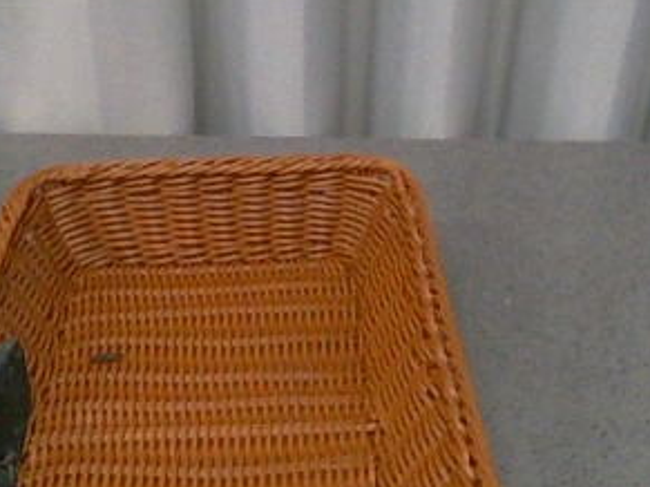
How much farther into the scene does point (x=50, y=99) lie than the basket at (x=443, y=354)? Measure in cm.
27.9 cm
How much farther into the scene does point (x=146, y=126) lie than point (x=378, y=463)? Measure in cm.
28.2 cm
How much farther into the scene does point (x=70, y=302) lie than point (x=447, y=325)? Measure in cm.
8.6 cm
What's the distance to point (x=624, y=269) from the camera position? Measure in cm.
56.9 cm
I want to know how far point (x=137, y=311) is from the camera. Measure in cm.
51.2 cm
Distance, the basket at (x=443, y=354) to point (x=146, y=126)? Measure in cm.
38.4 cm
Straight-line distance, point (x=378, y=463) to point (x=50, y=99)? Measure in cm.
41.8 cm
